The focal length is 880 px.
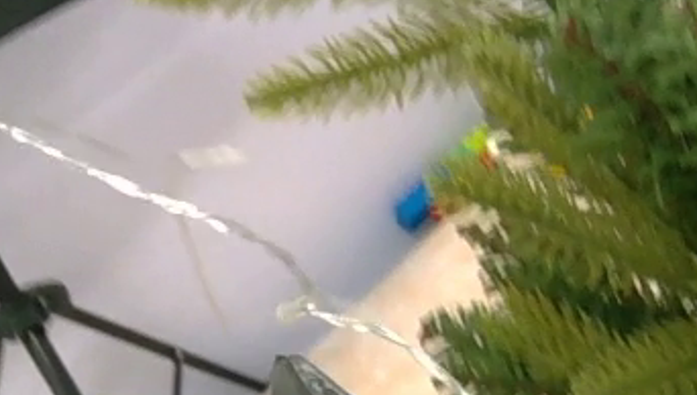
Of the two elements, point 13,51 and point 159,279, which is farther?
point 159,279

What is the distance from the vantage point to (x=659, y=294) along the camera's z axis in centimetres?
22.1

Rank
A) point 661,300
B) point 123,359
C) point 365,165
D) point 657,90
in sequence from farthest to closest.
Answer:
point 365,165 > point 123,359 > point 661,300 > point 657,90

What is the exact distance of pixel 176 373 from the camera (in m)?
0.74

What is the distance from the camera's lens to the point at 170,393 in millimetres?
763

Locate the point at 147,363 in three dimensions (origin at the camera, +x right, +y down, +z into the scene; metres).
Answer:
(-0.177, 0.147, 0.758)

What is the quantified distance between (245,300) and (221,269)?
0.133 ft

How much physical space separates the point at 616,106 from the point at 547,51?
1.9 cm

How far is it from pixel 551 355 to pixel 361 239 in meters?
0.66

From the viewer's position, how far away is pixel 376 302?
0.83 meters

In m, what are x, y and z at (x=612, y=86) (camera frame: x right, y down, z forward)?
(0.051, -0.022, 0.196)

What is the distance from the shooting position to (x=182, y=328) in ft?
2.61

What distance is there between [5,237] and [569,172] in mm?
578

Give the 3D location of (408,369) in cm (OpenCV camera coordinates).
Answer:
(4.5, 14.1, 73.9)

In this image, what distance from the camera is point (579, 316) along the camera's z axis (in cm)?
23.7

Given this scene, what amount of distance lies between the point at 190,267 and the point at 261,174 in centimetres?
10.9

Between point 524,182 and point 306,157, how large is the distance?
0.64 meters

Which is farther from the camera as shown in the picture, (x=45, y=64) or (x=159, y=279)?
(x=159, y=279)

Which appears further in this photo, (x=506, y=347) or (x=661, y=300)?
(x=506, y=347)

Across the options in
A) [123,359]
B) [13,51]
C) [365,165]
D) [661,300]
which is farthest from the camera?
[365,165]

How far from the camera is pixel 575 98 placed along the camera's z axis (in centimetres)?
20.2

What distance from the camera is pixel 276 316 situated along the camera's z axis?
2.769 feet

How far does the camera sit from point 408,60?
0.747 feet
